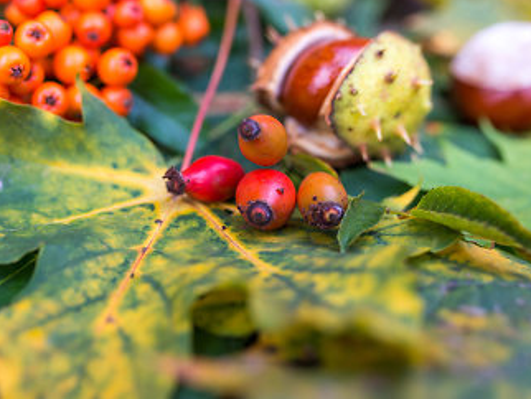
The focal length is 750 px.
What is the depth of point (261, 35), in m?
0.253
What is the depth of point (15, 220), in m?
0.159
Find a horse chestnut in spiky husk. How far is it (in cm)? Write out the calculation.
Pixel: (347, 91)
Opposite edges: (258, 75), (429, 107)
Size in the image = √((429 - 258)² + (107 - 75)²) = 174 px
Physical size ≈ 4.4 cm
Depth = focal length × physical size / size in the image = 750 × 4.4 / 174 = 19.0 cm
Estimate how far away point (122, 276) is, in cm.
14.6
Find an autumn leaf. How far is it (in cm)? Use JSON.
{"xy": [475, 218], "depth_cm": 14.6}
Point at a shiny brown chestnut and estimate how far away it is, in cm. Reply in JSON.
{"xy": [515, 76], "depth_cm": 22.9}
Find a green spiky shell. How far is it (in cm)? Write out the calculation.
Pixel: (383, 96)
Opposite edges: (361, 150), (406, 40)
Size in the image = √((406 - 361)² + (150 - 40)²) = 119 px
Physical size ≈ 2.9 cm
Depth = focal length × physical size / size in the image = 750 × 2.9 / 119 = 18.3 cm
